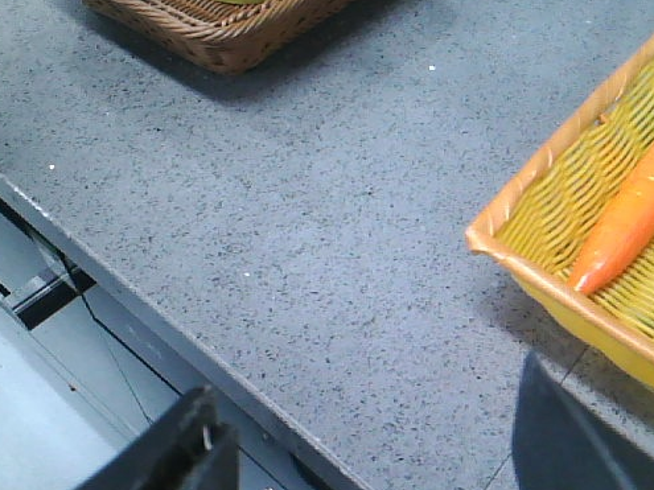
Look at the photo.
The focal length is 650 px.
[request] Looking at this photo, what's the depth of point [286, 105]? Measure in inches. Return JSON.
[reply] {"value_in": 19.1}
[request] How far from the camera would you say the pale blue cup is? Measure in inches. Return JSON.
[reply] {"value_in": null}
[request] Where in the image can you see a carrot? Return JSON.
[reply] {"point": [640, 213]}
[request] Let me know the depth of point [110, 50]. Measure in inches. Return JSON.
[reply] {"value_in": 20.9}
